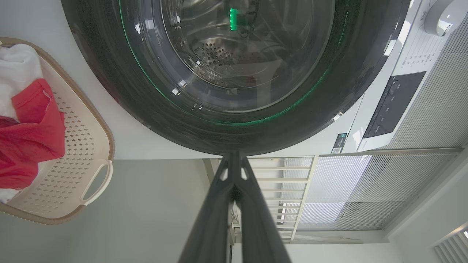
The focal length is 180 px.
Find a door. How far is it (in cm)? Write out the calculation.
Pixel: (120, 91)
Endpoints: (97, 77), (375, 77)
Span in the image = 375 - 97 = 278 px
Physical span ≈ 47.7 cm
Distance from the camera = focal length · physical span / span in the image = 180 · 47.7 / 278 = 30.9 cm
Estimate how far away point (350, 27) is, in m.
0.261
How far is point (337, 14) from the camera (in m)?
0.266
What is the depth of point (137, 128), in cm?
44.0
